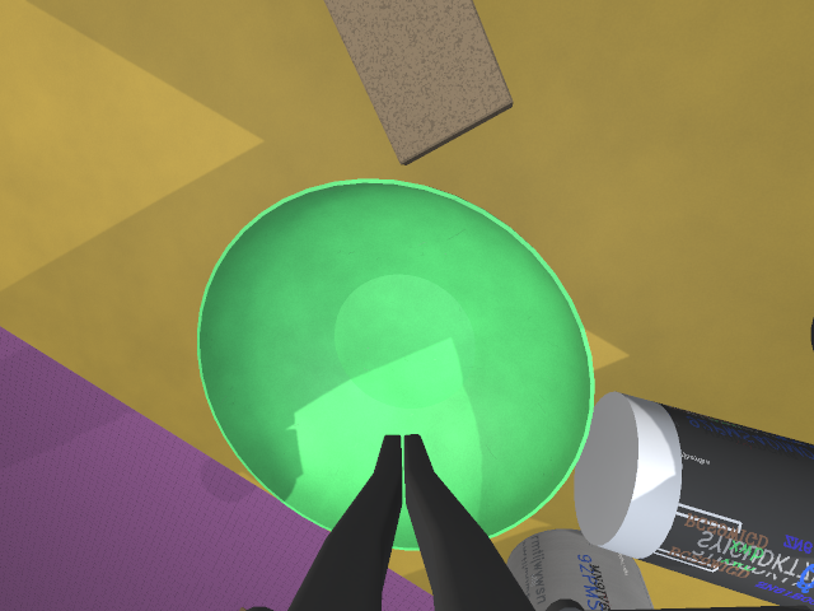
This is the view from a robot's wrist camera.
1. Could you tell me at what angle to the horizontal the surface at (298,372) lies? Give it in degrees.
33
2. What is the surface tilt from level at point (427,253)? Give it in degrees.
30
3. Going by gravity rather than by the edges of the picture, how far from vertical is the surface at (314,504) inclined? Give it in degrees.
9
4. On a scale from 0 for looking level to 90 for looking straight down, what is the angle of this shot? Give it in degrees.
69
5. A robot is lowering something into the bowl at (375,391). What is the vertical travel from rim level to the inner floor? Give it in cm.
4.9
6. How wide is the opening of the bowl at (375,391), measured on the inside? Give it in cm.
16.4
